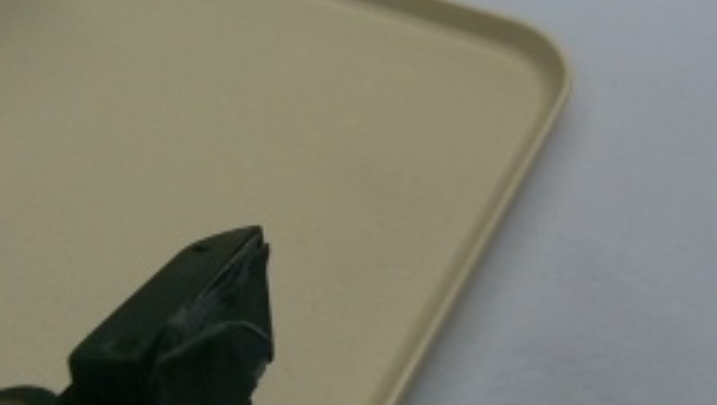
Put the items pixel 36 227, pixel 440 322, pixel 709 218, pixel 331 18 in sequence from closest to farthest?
pixel 440 322 → pixel 709 218 → pixel 36 227 → pixel 331 18

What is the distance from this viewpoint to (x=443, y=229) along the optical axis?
0.649 feet

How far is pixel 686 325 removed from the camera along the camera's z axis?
0.557 feet

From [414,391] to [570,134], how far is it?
0.358 ft

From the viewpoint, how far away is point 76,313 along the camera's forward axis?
0.648 ft

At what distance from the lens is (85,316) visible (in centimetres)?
19.7

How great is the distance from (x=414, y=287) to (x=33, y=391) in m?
0.125

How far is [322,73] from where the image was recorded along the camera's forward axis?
0.814ft

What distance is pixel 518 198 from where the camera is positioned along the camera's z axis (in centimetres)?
20.4

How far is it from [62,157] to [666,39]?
234 millimetres

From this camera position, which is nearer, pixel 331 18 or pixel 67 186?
pixel 67 186

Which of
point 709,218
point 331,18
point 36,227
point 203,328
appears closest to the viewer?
point 203,328

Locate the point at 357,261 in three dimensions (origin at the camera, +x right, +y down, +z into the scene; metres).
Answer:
(0.000, 0.018, 0.195)

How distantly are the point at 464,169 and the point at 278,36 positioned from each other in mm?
103

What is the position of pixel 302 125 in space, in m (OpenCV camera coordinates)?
(-0.019, -0.027, 0.233)

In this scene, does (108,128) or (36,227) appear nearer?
(36,227)

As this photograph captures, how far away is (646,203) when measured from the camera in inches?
7.75

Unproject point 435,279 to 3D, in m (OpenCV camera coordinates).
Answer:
(0.024, 0.023, 0.187)

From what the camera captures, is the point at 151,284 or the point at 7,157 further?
the point at 7,157

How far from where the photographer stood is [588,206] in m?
0.199

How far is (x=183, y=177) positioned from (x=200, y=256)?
0.139 meters

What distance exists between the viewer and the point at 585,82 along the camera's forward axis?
0.234 meters

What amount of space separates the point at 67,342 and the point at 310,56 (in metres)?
0.133
